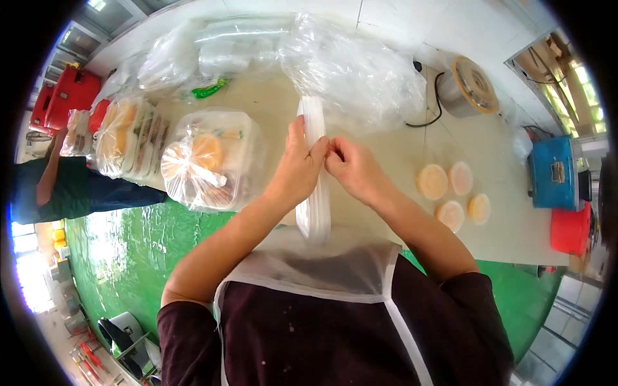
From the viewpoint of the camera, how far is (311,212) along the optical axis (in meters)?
0.265

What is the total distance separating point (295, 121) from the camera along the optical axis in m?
0.255

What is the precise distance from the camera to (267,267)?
195 mm

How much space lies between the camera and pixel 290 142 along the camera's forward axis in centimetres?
24.4

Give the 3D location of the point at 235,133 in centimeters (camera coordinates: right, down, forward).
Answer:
(-17.3, -15.1, 39.5)

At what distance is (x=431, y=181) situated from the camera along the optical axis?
1.471ft

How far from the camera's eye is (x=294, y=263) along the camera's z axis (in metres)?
0.211

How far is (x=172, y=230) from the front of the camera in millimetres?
1388

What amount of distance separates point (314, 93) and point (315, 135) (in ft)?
0.544

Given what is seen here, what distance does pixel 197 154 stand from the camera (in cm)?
36.4

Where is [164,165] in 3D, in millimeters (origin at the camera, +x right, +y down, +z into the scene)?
(-368, -89, 378)

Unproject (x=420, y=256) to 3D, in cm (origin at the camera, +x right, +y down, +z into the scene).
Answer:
(15.9, 8.1, 25.5)

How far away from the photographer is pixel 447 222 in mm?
447
